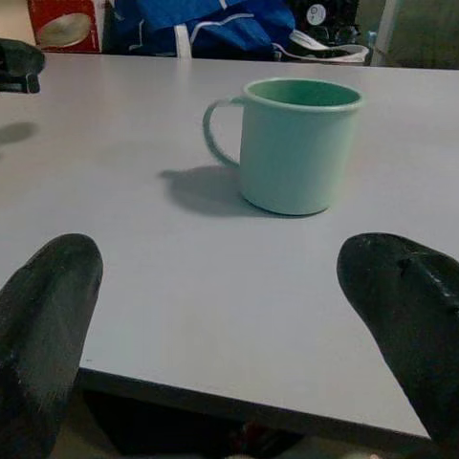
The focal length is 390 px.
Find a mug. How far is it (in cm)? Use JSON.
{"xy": [297, 142], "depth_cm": 24.6}
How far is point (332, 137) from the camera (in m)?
0.25
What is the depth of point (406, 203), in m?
0.29
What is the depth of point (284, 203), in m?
0.27
